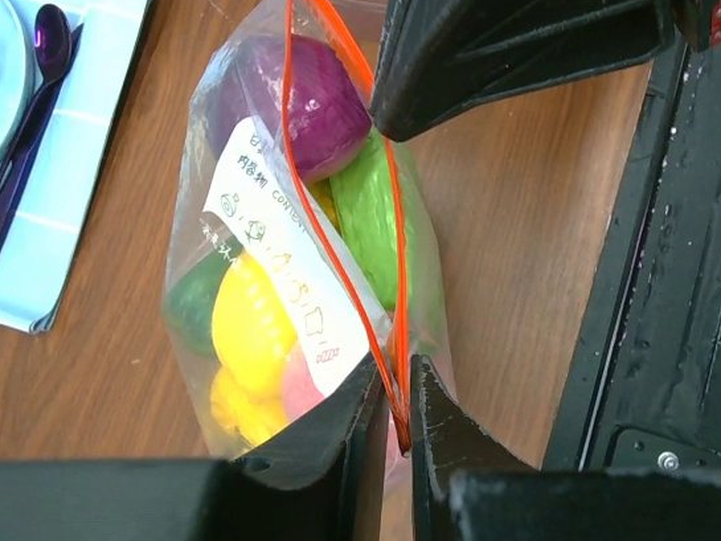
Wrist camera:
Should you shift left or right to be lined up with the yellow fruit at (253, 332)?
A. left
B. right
A. left

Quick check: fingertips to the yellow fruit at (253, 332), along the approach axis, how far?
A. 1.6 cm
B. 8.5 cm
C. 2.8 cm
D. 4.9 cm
D. 4.9 cm

